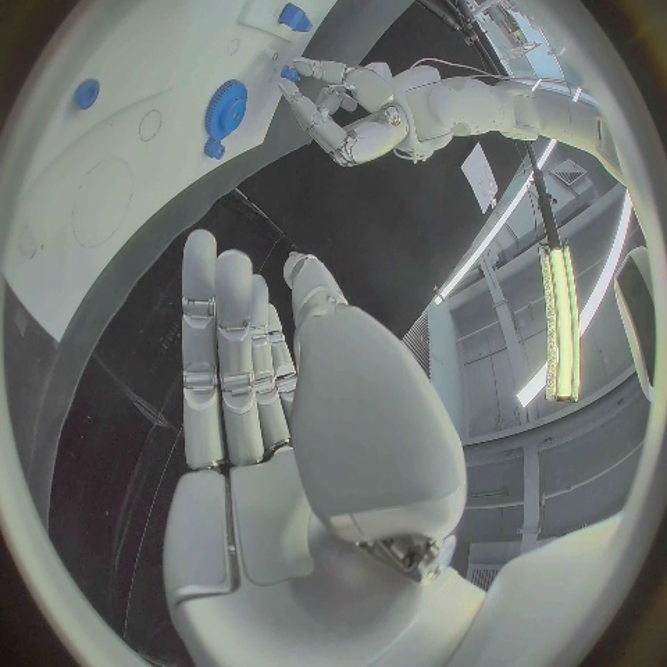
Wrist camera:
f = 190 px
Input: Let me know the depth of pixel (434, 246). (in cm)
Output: 92.4 centimetres
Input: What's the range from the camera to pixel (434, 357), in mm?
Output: 1970 millimetres
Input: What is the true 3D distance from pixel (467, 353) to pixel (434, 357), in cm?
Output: 133.2 centimetres
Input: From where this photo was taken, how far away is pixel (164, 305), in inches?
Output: 21.4 inches
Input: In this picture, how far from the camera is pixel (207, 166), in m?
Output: 0.184 metres
